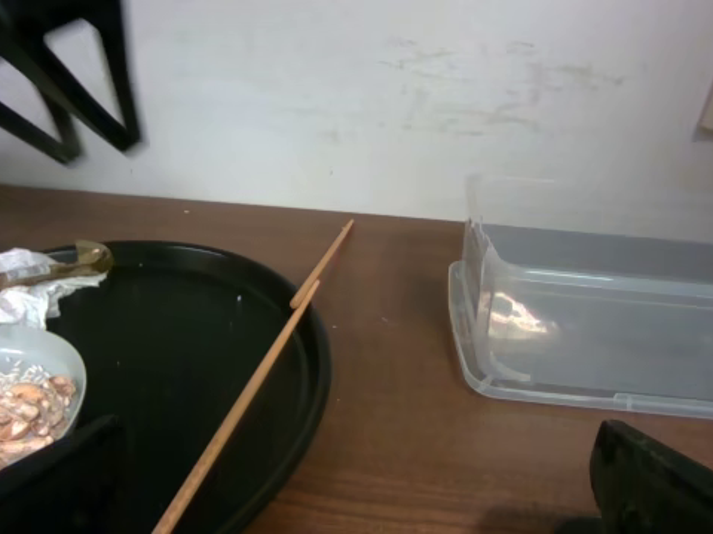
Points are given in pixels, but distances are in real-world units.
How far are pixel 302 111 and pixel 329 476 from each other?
42.3cm

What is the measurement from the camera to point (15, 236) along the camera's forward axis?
0.528 metres

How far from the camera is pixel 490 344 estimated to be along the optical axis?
33.3 centimetres

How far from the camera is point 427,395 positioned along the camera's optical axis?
1.138 ft

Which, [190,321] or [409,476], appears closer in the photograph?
[409,476]

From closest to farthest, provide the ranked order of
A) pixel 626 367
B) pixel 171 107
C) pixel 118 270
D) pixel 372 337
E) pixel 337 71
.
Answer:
pixel 626 367, pixel 372 337, pixel 118 270, pixel 337 71, pixel 171 107

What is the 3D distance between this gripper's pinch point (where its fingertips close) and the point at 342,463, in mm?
215

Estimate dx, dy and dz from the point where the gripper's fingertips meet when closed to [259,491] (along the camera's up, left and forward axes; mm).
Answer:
(-81, 50, 152)

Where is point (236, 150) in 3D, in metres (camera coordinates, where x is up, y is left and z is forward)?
(0.146, 0.149, 0.602)

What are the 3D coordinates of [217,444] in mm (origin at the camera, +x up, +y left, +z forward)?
(-105, 82, 284)

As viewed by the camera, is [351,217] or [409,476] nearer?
[409,476]

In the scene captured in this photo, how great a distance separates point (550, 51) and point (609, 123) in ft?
0.360

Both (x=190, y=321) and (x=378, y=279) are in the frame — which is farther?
(x=378, y=279)

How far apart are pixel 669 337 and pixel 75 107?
1.197 ft

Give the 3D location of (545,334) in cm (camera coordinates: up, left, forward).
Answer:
(-4.5, -12.6, 32.0)

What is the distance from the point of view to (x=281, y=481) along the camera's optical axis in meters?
0.257

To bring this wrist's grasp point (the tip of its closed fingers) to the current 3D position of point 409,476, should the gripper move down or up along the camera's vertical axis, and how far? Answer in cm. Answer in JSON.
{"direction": "down", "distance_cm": 9.1}

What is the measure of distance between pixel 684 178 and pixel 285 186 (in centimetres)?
48.1

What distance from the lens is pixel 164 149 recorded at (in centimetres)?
61.0

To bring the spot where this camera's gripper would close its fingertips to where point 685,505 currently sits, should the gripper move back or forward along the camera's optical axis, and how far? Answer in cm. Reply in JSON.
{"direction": "back", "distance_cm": 2.7}

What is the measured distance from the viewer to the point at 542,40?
50.6cm

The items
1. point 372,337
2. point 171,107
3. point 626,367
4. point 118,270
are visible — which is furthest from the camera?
point 171,107

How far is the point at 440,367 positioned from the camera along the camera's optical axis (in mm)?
374

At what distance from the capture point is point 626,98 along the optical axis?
0.525m

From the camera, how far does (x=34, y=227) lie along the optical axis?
1.810 feet

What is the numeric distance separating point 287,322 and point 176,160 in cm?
34.2

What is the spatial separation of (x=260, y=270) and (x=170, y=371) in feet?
0.413
